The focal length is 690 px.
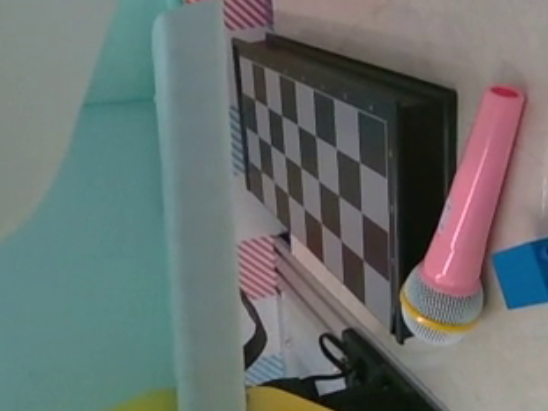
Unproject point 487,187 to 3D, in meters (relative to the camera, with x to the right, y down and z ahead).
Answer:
(0.123, -0.011, 0.415)

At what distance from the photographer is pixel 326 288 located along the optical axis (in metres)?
0.738

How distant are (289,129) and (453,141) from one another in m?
0.204

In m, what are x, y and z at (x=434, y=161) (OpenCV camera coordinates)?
(0.104, -0.029, 0.465)

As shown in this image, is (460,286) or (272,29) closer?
(460,286)

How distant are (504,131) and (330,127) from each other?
177 millimetres

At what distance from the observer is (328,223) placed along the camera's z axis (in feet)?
1.961

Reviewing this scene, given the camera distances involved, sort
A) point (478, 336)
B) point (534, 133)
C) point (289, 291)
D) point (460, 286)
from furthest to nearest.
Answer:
point (289, 291) → point (478, 336) → point (460, 286) → point (534, 133)

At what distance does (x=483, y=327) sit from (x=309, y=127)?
0.214 m

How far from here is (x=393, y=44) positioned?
0.516 metres

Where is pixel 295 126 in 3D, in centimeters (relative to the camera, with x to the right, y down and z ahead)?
(1.8, -7.2, 62.6)

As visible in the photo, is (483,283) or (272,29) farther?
(272,29)

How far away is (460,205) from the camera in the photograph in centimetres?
42.3

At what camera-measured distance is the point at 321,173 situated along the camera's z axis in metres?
0.588

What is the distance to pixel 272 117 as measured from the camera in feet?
2.227

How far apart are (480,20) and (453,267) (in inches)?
5.87

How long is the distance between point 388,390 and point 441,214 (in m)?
0.197

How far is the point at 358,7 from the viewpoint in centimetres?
55.5

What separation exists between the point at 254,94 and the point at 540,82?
0.376 m

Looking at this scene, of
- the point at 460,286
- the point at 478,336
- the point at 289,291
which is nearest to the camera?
the point at 460,286

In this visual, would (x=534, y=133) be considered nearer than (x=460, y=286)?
Yes

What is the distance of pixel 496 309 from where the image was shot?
46.3 cm

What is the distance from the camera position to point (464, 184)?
16.44 inches
